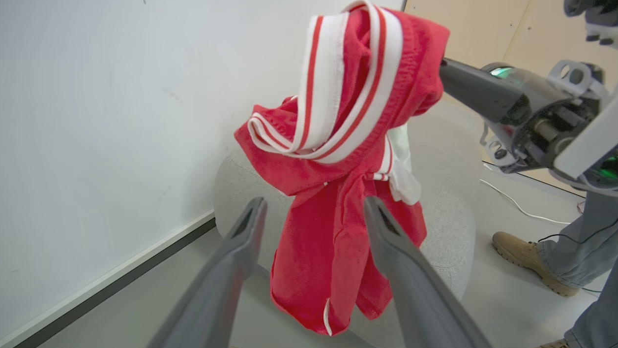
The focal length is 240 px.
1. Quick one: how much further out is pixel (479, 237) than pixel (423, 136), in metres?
0.256
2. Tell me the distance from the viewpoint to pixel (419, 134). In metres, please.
0.654
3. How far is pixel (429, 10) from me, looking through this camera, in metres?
1.367
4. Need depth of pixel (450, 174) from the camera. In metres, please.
0.534
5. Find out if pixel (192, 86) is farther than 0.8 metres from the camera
No.
